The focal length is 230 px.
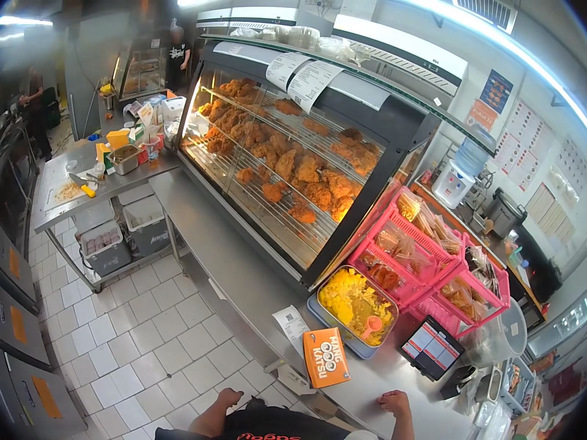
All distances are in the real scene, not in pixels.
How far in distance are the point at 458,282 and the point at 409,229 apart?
1.017 feet

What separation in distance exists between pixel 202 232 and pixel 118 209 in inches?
54.11

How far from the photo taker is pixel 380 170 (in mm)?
447

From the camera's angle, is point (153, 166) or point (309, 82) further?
point (153, 166)

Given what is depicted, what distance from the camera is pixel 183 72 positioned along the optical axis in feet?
11.35

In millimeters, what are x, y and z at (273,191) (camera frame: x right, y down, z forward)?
(-69, -98, 764)

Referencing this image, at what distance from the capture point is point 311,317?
71.1 cm

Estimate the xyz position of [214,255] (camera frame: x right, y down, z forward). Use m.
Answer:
(-0.325, 0.146, 0.882)

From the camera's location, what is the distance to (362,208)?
1.672 feet

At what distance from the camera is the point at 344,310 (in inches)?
25.86

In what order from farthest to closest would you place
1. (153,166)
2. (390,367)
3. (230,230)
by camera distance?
(153,166), (230,230), (390,367)

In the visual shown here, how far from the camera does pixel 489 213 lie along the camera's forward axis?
5.759ft

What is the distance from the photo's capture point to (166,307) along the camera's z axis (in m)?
1.32

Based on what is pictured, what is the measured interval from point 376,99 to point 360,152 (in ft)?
0.67

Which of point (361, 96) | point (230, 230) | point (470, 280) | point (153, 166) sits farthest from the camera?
point (153, 166)

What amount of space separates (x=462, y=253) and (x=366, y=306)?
1.272 ft

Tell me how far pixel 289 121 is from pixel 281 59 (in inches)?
10.38

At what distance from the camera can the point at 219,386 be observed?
3.484 feet

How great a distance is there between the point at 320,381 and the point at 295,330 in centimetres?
19.1

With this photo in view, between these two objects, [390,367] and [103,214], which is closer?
[390,367]

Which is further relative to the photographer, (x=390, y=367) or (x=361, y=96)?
(x=390, y=367)

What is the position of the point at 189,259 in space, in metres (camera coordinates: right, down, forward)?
(-0.750, 0.291, 1.488)

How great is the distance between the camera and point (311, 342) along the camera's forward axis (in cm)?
57.0
